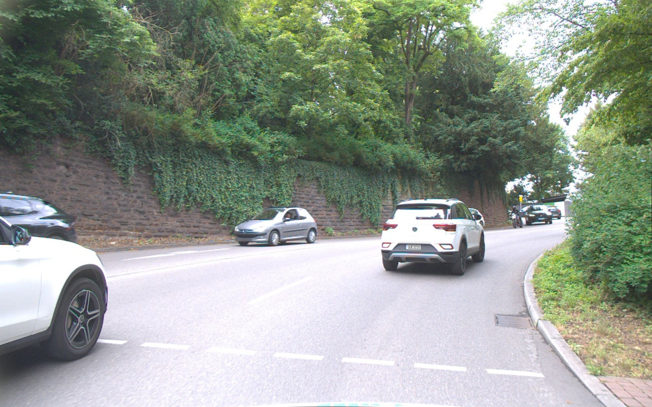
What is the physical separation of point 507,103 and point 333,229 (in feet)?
54.2

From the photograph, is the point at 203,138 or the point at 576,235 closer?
the point at 576,235

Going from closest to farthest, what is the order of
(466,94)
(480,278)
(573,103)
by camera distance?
1. (480,278)
2. (573,103)
3. (466,94)

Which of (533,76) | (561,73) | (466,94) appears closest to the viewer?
(561,73)

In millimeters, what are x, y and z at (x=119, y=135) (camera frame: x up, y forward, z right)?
(2108, 18729, -7239)

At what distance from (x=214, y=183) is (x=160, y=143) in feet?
10.1

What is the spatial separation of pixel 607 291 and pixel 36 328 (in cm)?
721

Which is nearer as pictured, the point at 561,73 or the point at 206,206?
the point at 561,73

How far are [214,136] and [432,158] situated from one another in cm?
1791

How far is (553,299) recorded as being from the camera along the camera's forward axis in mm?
7926

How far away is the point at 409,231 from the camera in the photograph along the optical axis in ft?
36.6

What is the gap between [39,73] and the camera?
51.5 feet

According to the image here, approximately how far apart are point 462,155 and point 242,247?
22.9m

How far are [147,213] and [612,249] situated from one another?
656 inches

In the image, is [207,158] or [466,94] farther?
[466,94]

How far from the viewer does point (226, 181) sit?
931 inches

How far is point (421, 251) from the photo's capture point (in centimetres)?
1098

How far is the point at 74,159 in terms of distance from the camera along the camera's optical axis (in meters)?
17.8

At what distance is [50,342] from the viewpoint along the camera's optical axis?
15.3 ft

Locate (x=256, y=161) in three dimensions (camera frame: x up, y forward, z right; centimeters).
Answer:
(169, 2542, -348)

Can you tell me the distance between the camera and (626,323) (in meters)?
6.68

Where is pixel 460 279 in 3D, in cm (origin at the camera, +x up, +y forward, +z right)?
(-151, 1093, 259)

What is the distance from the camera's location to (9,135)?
50.7 feet
